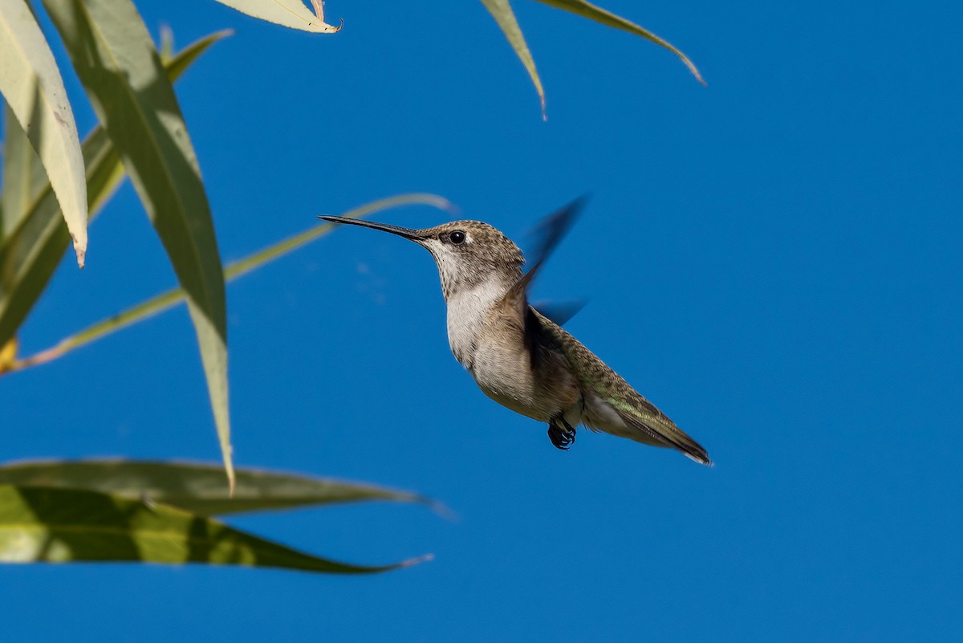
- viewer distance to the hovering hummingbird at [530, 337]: 31 cm
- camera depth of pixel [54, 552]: 32 cm
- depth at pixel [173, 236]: 29 cm
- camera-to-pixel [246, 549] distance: 32 cm
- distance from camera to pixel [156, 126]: 29 cm
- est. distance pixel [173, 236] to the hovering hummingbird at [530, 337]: 7 cm
